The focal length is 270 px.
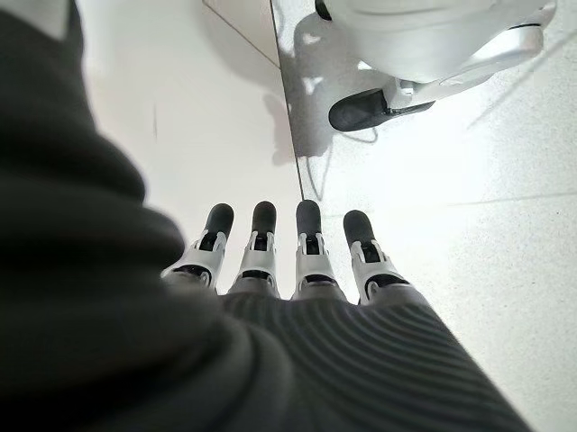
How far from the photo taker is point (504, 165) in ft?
1.451

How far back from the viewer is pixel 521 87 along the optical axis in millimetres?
417

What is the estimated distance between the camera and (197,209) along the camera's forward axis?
0.221m

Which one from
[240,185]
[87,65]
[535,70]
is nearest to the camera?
[87,65]

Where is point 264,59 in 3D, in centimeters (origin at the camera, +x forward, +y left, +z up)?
(39.4, 0.1, 23.1)

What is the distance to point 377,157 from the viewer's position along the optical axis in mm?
501

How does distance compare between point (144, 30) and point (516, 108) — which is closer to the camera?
point (144, 30)

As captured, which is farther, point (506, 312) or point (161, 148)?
point (506, 312)

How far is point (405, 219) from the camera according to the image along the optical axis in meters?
0.504

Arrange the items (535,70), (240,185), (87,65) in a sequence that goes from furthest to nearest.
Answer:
(535,70) → (240,185) → (87,65)

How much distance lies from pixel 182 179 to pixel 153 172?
0.028 meters

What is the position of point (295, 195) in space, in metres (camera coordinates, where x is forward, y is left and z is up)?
(0.460, -0.051, 0.037)

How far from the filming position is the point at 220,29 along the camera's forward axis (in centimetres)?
28.6

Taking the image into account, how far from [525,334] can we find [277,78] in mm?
624

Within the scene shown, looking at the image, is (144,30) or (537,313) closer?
(144,30)

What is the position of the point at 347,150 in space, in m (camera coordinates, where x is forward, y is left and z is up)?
(0.514, -0.157, 0.128)

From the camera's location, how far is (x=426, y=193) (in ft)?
1.592

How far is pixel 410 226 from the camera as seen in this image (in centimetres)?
50.3

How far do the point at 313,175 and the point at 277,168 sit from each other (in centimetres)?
16.4

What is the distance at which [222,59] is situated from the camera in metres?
0.283

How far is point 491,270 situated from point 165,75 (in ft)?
1.914

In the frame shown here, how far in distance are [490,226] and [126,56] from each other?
22.50 inches

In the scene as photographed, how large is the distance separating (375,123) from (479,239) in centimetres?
27.5
